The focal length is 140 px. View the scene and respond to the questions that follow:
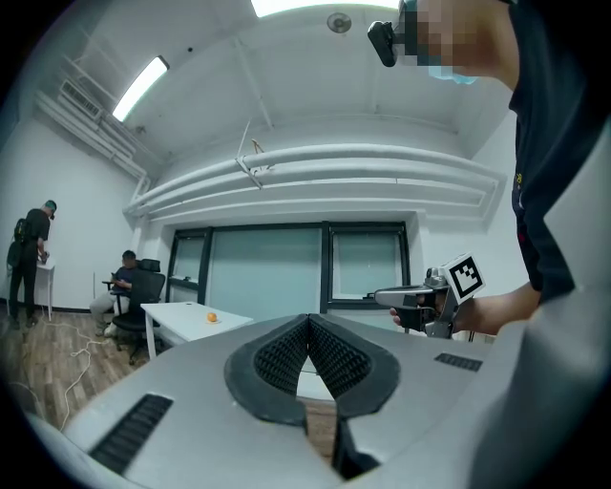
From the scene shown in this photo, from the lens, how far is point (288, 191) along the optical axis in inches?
56.81

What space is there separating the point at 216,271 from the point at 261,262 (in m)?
0.75

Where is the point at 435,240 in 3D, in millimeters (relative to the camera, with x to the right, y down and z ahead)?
(1268, -31, 1133)

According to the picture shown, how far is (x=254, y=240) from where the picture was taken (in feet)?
6.07

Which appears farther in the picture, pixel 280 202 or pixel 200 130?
pixel 200 130

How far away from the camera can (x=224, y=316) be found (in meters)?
1.11

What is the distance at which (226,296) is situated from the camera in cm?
174.9

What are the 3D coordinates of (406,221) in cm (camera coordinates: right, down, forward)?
(114.3, -25.6, 145.0)

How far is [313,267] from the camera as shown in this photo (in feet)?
5.35

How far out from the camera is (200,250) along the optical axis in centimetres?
198.6

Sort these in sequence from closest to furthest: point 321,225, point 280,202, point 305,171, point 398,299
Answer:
point 398,299 < point 305,171 < point 280,202 < point 321,225

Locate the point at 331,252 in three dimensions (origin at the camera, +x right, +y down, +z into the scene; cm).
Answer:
(28.3, 10.3, 158.4)

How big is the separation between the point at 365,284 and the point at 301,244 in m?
0.87

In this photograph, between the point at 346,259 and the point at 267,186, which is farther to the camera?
the point at 346,259

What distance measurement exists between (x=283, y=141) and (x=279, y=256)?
1490 mm

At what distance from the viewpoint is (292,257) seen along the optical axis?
67.06 inches

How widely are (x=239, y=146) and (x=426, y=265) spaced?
2.73 meters

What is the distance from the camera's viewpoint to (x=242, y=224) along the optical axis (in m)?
1.86

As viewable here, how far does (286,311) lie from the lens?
1.57 meters

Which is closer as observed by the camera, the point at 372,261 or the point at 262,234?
the point at 372,261

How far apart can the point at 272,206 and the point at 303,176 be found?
507 millimetres

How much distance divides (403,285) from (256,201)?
6.287 ft

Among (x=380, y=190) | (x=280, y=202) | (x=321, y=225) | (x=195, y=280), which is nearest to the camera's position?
(x=380, y=190)
